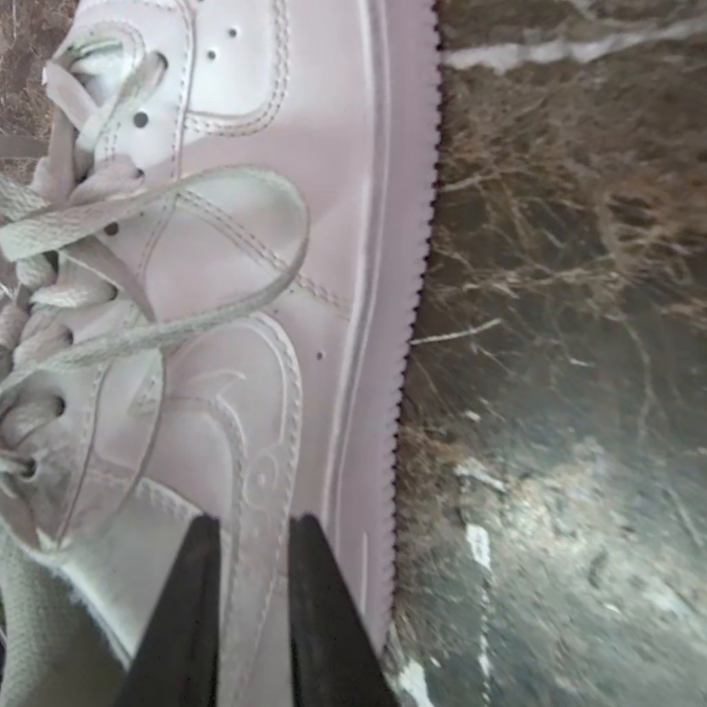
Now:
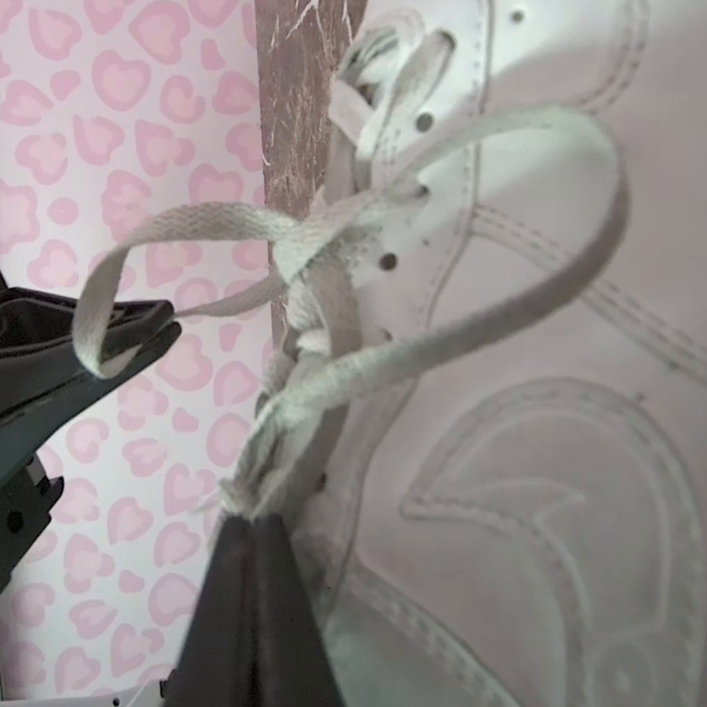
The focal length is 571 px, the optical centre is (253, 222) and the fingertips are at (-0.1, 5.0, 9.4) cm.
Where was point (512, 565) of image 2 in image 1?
[201, 429]
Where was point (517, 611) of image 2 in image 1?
[204, 458]
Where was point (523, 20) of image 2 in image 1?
[214, 59]
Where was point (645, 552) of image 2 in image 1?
[276, 401]
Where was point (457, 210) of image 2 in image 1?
[165, 191]
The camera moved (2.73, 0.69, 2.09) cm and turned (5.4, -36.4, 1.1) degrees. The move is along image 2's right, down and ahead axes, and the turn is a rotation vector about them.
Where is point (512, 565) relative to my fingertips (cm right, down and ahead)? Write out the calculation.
Match in image 1: (201, 429)
Lens distortion: small
Corrected for the turn = (201, 429) rotated by (-5.4, 36.4, -1.1) degrees = (612, 533)
Disparity in x = 612 - 512 = 100 px
Pixels from centre = 612 - 253 = 359 px
Depth = (focal length · move right - pixels from centre · move ahead) / disparity = (571 · 2.73 - 359 · 2.09) / 100 = (1558.83 - 750.31) / 100 = 808.52 / 100 = 8.1 cm
Right of the camera ≈ 3.7 cm
Down from the camera ≈ 4.6 cm
Offset = (right, down, depth) - fingertips = (3.7, 4.6, 8.1) - (-0.1, 5.0, 9.4) = (3.8, -0.4, -1.3) cm
Between the fingers? maybe
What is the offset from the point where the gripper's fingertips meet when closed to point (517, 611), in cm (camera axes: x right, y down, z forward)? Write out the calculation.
Match in image 1: (204, 458)
Lens distortion: small
Corrected for the turn = (204, 458) rotated by (-5.4, 36.4, -1.1) degrees = (618, 572)
Disparity in x = 618 - 517 = 101 px
Pixels from centre = 618 - 253 = 365 px
Depth = (focal length · move right - pixels from centre · move ahead) / disparity = (571 · 2.73 - 365 · 2.09) / 101 = (1558.83 - 762.85) / 101 = 795.98 / 101 = 7.9 cm
Right of the camera ≈ 3.7 cm
Down from the camera ≈ 5.1 cm
Offset = (right, down, depth) - fingertips = (3.7, 5.1, 7.9) - (-0.1, 5.0, 9.4) = (3.8, 0.1, -1.5) cm
Between the fingers? maybe
